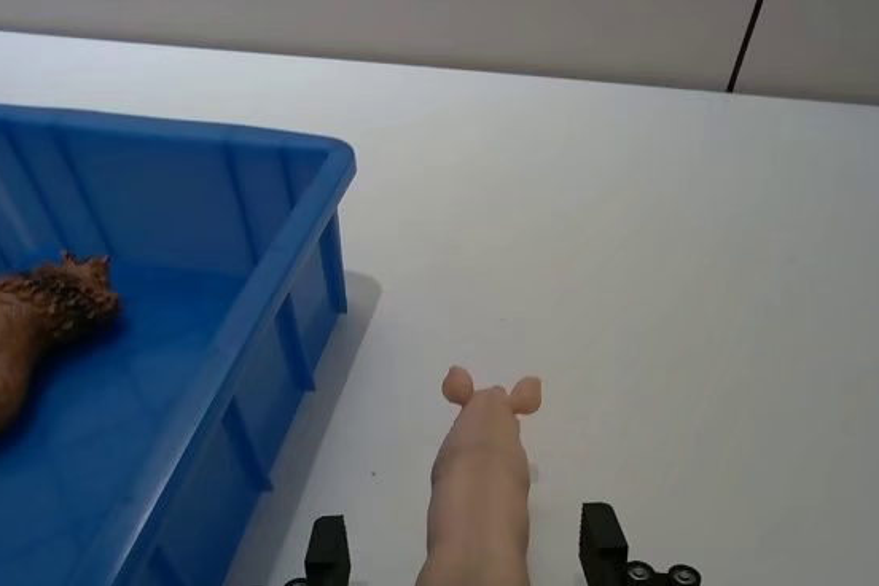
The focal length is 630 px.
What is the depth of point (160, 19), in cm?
47.7
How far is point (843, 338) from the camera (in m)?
0.280
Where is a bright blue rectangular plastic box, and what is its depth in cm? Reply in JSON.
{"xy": [268, 384], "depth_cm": 20.9}
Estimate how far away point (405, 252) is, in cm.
31.6
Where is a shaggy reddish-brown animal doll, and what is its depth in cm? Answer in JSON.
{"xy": [13, 330], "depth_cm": 23.1}
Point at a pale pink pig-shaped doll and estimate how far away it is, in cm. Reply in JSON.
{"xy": [483, 467], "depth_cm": 17.3}
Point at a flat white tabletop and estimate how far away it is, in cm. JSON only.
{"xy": [704, 276], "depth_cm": 30.8}
